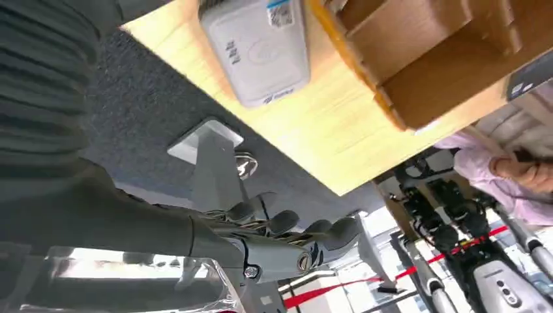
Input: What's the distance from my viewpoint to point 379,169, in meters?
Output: The depth is 0.674 m.
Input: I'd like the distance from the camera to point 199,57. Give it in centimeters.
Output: Maybe 27.2 cm.
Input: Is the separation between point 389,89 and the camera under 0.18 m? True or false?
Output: false
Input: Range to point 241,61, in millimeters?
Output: Maybe 263 mm.
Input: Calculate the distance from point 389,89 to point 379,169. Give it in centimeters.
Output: roughly 43.5 cm
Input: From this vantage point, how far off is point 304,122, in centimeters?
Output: 41.6 cm.
